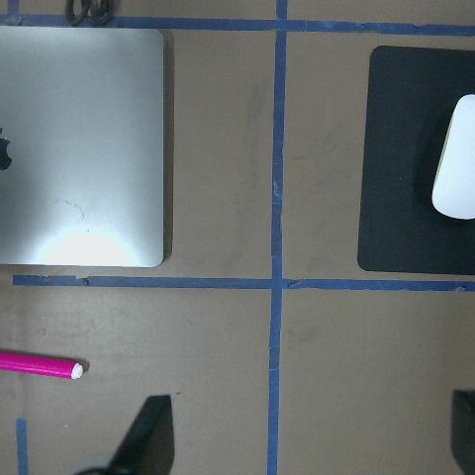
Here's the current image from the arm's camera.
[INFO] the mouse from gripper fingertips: 32.9 cm
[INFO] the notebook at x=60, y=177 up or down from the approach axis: up
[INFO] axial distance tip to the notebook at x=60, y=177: 27.3 cm
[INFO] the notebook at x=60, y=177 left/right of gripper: left
